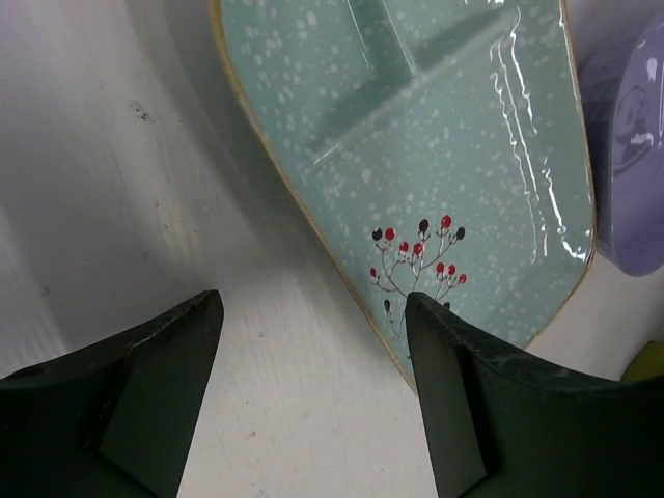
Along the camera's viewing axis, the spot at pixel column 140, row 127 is 12.3 centimeters out.
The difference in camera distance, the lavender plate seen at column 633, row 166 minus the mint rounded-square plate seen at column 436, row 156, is 8.6 centimeters.
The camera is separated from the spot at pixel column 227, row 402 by 16.4 centimeters.
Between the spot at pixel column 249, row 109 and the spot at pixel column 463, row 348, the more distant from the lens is the spot at pixel column 249, row 109.
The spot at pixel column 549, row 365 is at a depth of 8.0 centimeters.
